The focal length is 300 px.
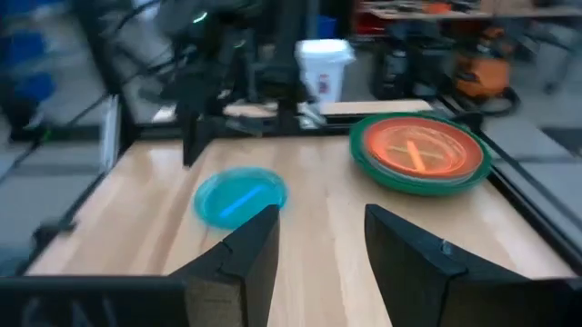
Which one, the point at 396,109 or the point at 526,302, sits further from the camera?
the point at 396,109

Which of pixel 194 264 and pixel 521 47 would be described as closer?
pixel 194 264

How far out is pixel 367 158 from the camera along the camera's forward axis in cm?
51.2

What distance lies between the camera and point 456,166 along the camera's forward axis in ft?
1.577

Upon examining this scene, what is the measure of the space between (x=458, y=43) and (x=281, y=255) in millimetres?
3172

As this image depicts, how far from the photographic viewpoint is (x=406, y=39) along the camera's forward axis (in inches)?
110.71

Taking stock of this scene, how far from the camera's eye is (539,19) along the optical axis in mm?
2710

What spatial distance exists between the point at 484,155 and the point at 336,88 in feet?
6.958

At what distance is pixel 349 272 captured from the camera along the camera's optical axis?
378 mm

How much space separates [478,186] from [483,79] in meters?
2.637

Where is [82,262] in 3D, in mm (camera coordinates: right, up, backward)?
(-291, -134, -401)

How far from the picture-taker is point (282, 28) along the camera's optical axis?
567 mm

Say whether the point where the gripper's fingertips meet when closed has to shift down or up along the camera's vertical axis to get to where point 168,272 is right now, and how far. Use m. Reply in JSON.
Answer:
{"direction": "down", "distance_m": 0.121}

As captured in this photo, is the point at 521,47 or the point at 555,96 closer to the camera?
the point at 555,96

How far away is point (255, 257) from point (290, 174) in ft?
1.603

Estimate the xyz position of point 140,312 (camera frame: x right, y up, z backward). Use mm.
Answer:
(-18, -18, -35)

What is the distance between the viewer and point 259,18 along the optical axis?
1.421 feet

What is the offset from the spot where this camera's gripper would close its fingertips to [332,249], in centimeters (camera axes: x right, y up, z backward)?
(4.6, -9.7, -30.1)

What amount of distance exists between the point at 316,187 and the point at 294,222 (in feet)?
0.308

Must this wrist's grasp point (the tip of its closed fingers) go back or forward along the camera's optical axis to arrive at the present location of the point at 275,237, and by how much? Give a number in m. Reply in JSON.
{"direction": "back", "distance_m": 0.020}

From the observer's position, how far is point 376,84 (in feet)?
9.626

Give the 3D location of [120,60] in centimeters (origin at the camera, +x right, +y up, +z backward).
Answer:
(-33.6, 20.8, -56.8)

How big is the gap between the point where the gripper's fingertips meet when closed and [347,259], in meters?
0.312

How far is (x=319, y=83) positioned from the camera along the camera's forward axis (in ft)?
8.044

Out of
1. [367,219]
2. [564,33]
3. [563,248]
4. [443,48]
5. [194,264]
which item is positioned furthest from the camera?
[564,33]

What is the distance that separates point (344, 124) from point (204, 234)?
15.65 inches

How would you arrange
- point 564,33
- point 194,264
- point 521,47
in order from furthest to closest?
point 521,47 > point 564,33 > point 194,264
